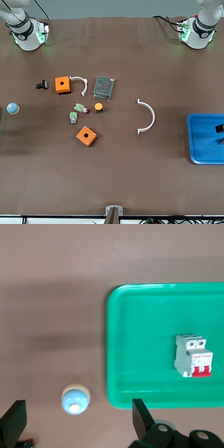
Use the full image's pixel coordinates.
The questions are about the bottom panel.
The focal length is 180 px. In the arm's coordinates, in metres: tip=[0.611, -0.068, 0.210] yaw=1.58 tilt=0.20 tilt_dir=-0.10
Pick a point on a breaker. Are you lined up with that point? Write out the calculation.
Breaker: pixel (193, 356)
Spot straight below the gripper: (86, 333)
Error right in the picture ≈ 0.188 m
Error up in the picture ≈ -0.025 m
Picture right, in the arm's axes = (cos(yaw), sin(yaw)) = (cos(1.58), sin(1.58)) = (-0.009, 1.000)
Picture up, in the arm's axes = (-sin(yaw), cos(yaw)) = (-1.000, -0.009)
Move = error right × picture right + error up × picture up = 0.188 × (-0.009, 1.000) + (-0.025) × (-1.000, -0.009) = (0.023, 0.188) m
Target = tip + move = (0.611, -0.068) + (0.023, 0.188) = (0.634, 0.120) m
Length of the move = √(0.023² + 0.188²) = 0.189 m
Lined up (within 0.02 m)? 0.189 ≥ 0.02, so no
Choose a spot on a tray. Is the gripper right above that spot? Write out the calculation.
Tray: pixel (136, 340)
Spot straight below the gripper: (86, 333)
Error right in the picture ≈ 0.103 m
Error up in the picture ≈ -0.016 m
Picture right, in the arm's axes = (cos(yaw), sin(yaw)) = (cos(1.58), sin(1.58)) = (-0.009, 1.000)
Picture up, in the arm's axes = (-sin(yaw), cos(yaw)) = (-1.000, -0.009)
Move = error right × picture right + error up × picture up = 0.103 × (-0.009, 1.000) + (-0.016) × (-1.000, -0.009) = (0.015, 0.103) m
Target = tip + move = (0.611, -0.068) + (0.015, 0.103) = (0.626, 0.035) m
Length of the move = √(0.015² + 0.103²) = 0.104 m
Lined up (within 0.02 m)? 0.104 ≥ 0.02, so no
